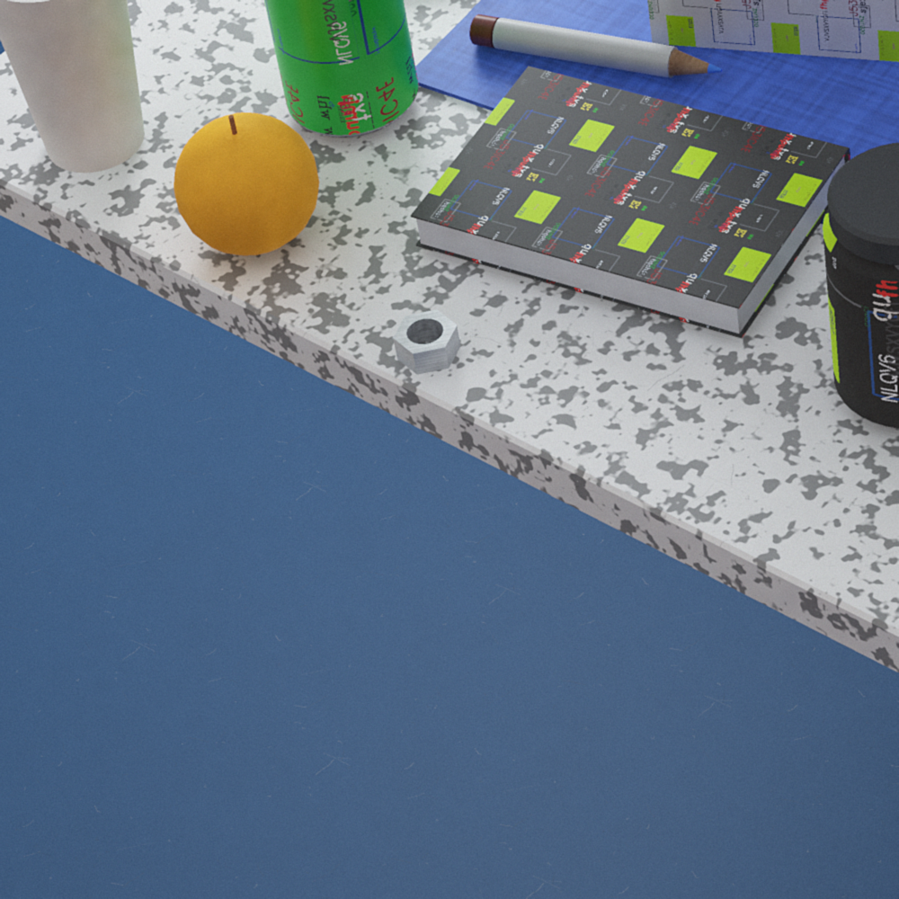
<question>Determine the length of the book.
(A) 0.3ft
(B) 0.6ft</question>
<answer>B</answer>
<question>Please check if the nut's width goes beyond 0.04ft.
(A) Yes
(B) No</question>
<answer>A</answer>
